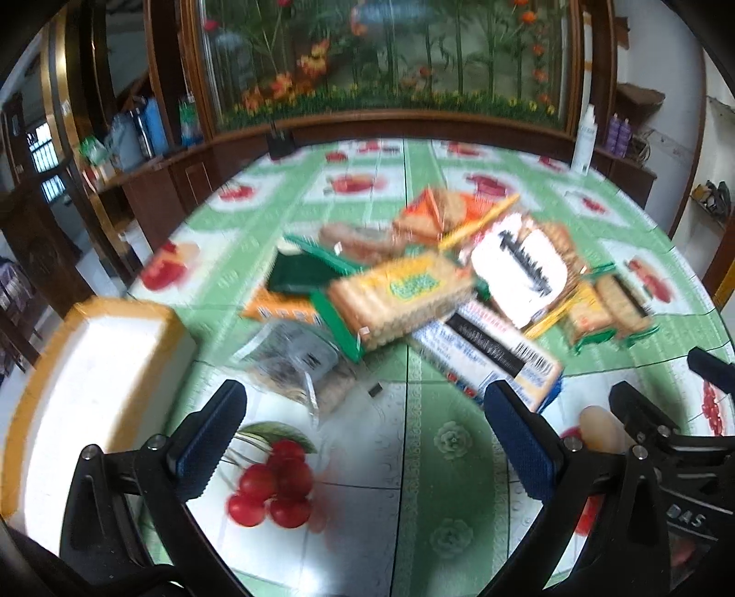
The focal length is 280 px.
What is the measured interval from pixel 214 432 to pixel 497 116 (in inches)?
56.07

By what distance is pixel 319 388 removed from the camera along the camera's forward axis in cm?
13.4

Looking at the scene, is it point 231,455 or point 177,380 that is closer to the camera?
point 231,455

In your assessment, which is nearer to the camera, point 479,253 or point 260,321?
point 479,253

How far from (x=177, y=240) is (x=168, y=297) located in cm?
10.5

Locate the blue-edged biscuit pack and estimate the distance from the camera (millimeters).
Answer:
[496,363], 154 millimeters

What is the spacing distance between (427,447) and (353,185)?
35.7 centimetres

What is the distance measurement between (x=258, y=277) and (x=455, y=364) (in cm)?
19.2

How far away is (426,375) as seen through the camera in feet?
0.572

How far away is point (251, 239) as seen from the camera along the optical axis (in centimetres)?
30.5

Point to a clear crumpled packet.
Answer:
[294,368]

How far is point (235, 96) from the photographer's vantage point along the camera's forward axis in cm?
98.0

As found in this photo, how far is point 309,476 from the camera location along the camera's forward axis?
13.4 cm

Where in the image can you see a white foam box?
(87, 368)

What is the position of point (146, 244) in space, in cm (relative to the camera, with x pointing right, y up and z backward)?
(-140.8, 38.3, -139.8)

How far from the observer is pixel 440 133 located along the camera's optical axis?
40.59 inches

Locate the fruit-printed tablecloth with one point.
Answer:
[414, 505]

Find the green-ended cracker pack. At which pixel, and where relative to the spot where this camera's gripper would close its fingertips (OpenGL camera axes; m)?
(404, 299), offset (0.023, 0.037, -0.031)

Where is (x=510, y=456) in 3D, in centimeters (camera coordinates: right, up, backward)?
(5.1, -5.3, -7.9)

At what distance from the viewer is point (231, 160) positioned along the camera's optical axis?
1.147 metres

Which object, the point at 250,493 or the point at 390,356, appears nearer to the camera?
the point at 250,493

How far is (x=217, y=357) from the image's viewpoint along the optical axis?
0.193 meters
